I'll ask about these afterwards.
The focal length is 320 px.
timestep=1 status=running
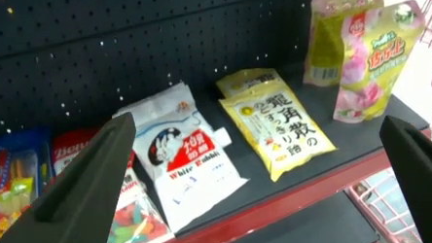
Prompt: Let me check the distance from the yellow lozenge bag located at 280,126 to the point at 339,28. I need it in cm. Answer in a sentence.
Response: The yellow lozenge bag located at 280,126 and the point at 339,28 are 21.4 cm apart.

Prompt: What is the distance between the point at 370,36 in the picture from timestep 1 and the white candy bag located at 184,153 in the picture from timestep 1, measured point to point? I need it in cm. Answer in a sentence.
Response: Taking depth into account, the point at 370,36 in the picture from timestep 1 and the white candy bag located at 184,153 in the picture from timestep 1 are 35.3 cm apart.

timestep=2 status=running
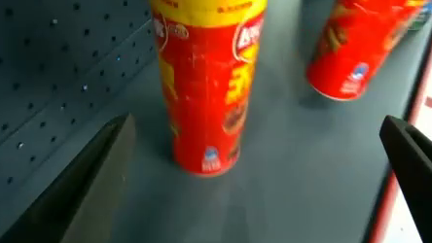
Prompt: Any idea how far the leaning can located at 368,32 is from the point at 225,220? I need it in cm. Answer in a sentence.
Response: A straight line from the leaning can located at 368,32 to the point at 225,220 would be 19.8 cm long.

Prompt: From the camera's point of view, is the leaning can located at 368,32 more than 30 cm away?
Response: no

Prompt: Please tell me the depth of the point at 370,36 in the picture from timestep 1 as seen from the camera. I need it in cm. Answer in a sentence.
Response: The range from the camera to the point at 370,36 in the picture from timestep 1 is 50.5 cm.

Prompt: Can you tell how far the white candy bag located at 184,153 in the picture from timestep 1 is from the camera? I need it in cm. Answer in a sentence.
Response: From where the picture was taken, the white candy bag located at 184,153 in the picture from timestep 1 is about 50.2 cm away.

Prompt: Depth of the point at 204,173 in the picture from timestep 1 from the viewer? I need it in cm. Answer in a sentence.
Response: From where the picture was taken, the point at 204,173 in the picture from timestep 1 is about 48.6 cm away.

